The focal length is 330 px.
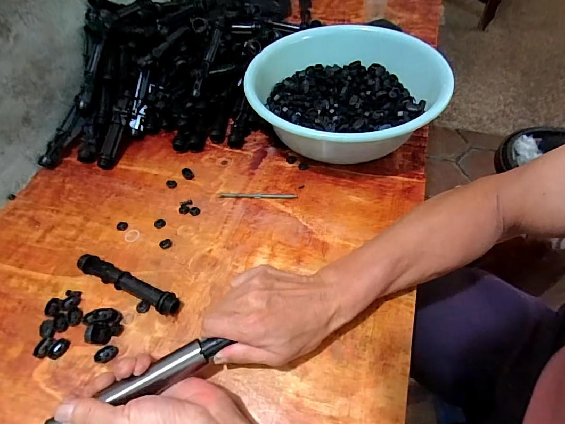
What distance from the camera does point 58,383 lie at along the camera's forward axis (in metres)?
0.35

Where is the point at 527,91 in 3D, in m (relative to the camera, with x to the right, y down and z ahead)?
(1.192, -0.587, 1.618)

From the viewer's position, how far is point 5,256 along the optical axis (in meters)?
0.45

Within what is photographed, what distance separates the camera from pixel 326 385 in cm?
33.0

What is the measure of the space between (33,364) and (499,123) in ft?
5.86

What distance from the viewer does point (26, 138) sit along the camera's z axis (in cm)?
52.1

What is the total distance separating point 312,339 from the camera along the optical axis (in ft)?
1.04

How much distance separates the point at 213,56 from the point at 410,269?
0.45m

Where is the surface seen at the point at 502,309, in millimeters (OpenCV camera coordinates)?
(290, 128, 438)

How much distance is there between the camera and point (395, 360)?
340mm

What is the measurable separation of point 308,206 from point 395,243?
0.488 ft

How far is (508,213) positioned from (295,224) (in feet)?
0.80

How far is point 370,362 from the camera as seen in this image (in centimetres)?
34.0

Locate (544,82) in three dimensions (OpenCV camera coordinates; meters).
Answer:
(1.292, -0.637, 1.640)

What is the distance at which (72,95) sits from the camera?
1.888 feet

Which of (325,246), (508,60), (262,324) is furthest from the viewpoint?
(508,60)

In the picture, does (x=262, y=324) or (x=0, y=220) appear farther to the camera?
(x=0, y=220)

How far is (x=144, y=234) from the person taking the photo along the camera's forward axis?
0.46m

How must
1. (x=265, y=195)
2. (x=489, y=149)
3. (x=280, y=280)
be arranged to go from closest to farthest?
(x=280, y=280), (x=265, y=195), (x=489, y=149)

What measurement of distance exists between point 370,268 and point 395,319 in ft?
0.23

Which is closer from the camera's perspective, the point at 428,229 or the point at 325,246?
the point at 428,229

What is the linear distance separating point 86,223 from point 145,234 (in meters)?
0.09

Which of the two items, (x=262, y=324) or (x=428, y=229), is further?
(x=428, y=229)
